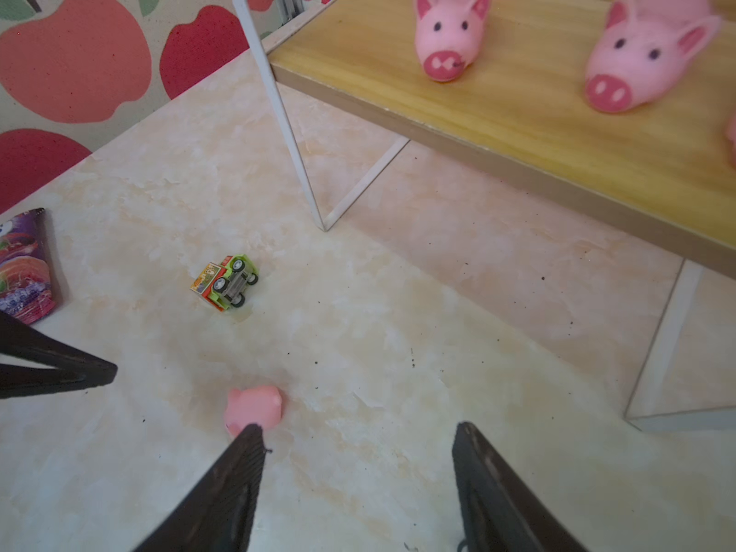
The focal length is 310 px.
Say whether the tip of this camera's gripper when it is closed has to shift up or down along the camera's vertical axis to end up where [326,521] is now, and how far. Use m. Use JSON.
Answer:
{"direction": "down", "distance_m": 0.107}

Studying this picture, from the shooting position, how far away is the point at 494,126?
13.6 cm

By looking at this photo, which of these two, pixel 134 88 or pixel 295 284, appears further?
pixel 134 88

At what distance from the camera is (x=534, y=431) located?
225 mm

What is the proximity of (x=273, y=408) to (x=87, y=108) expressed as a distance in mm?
518

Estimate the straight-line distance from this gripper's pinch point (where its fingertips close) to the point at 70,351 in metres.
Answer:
0.128

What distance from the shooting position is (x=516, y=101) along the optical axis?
141 millimetres

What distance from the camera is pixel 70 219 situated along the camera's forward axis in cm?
36.8

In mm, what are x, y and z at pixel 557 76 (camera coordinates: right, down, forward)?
(88, -87, 145)

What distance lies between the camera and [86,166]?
0.410 meters

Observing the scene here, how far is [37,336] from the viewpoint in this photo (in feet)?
0.393

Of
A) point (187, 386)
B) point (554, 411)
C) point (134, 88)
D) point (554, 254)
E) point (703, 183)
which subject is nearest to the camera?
point (703, 183)

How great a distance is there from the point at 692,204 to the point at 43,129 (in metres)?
0.674

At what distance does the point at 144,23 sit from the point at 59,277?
0.373 meters

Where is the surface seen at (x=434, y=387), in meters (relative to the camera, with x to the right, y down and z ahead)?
(0.050, 0.080, 0.243)

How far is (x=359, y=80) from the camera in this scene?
0.162 meters

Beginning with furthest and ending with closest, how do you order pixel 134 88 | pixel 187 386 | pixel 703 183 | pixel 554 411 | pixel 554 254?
pixel 134 88
pixel 554 254
pixel 187 386
pixel 554 411
pixel 703 183

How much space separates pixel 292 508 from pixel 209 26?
0.660m

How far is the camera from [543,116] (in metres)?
0.135

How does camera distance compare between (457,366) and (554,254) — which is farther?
(554,254)

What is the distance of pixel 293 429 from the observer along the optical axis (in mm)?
239

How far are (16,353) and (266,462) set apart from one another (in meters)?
0.166

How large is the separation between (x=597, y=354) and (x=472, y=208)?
0.154 meters

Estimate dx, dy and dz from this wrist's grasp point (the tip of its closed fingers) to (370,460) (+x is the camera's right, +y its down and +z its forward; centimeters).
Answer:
(0.5, 7.5, 12.9)

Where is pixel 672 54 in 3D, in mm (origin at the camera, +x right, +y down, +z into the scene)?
(107, -73, 111)

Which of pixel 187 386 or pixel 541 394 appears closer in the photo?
pixel 541 394

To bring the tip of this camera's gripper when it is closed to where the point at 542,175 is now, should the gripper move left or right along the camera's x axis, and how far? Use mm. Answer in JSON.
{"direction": "right", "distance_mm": 72}
